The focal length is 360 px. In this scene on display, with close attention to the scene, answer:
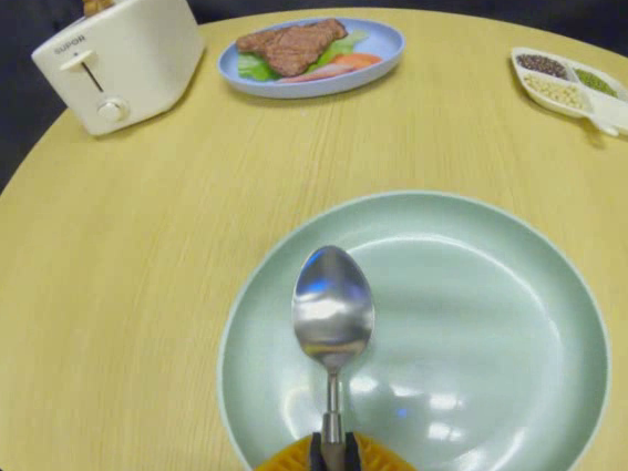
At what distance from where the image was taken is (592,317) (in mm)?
148

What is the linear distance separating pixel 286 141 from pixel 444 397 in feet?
0.816

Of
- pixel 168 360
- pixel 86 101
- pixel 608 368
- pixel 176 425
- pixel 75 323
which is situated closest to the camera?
pixel 608 368

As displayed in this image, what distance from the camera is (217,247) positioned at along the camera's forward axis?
23.8cm

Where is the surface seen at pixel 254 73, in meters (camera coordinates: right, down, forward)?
(-0.068, -0.206, 0.351)

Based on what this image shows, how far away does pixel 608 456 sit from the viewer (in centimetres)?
11.4

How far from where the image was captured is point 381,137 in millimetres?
283

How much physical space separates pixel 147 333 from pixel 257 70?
31.8 cm

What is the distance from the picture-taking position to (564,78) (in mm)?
305

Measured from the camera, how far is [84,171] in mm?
321

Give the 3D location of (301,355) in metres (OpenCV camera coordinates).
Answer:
(-0.007, 0.072, 0.180)

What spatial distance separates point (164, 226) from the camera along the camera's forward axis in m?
0.257

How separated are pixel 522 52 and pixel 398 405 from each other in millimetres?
483

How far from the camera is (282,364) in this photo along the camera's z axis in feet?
0.580

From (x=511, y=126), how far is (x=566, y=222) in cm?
12.2

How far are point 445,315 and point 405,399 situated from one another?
5.8 cm

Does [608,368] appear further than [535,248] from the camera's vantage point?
No

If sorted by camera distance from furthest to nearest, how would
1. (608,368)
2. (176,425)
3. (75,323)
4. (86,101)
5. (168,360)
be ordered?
(86,101)
(75,323)
(168,360)
(176,425)
(608,368)

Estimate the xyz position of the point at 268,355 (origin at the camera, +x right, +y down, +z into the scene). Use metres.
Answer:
(-0.025, 0.071, 0.178)

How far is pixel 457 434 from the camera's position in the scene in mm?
144

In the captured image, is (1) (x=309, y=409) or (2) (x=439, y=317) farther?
(2) (x=439, y=317)

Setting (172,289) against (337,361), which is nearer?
(337,361)

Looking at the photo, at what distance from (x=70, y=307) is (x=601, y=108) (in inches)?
21.47
